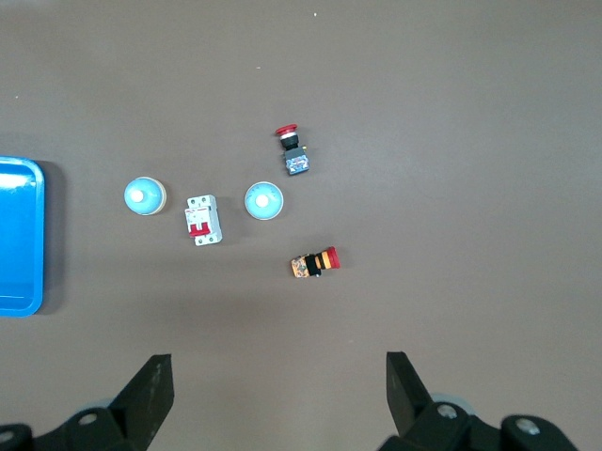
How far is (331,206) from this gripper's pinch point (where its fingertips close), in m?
0.472

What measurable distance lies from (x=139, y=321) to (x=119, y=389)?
0.130 metres

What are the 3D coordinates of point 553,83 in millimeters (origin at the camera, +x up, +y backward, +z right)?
(244, -611, 424)

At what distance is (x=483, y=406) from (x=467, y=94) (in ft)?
1.816

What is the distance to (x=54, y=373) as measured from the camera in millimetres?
638

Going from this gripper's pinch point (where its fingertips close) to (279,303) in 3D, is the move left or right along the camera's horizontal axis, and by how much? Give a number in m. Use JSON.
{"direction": "left", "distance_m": 0.030}

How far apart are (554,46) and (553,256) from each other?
0.357 m

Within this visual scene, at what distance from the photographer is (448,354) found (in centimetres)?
64.5

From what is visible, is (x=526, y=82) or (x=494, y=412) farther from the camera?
(x=494, y=412)

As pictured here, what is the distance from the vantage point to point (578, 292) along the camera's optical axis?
0.639 m

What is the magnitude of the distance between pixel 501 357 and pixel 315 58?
0.616 m

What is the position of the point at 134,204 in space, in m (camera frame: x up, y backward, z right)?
(0.036, -0.576, -0.269)

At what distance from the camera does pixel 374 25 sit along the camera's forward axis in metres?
0.601

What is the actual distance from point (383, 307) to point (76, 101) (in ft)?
2.063

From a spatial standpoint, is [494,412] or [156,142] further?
[494,412]

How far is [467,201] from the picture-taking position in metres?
0.624

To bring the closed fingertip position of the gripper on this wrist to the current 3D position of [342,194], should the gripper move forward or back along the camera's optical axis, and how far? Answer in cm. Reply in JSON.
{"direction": "forward", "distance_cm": 45.7}

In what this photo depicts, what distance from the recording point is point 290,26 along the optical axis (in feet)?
1.966

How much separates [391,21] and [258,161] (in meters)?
0.322

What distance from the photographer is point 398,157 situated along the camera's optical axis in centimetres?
61.7

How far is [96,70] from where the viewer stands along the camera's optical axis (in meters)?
0.601

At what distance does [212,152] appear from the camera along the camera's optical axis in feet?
2.012

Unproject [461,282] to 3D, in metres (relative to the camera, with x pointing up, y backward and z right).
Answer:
(-0.097, -0.635, 0.277)

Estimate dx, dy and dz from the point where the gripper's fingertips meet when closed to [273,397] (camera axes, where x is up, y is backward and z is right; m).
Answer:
(-0.246, -0.484, -0.043)
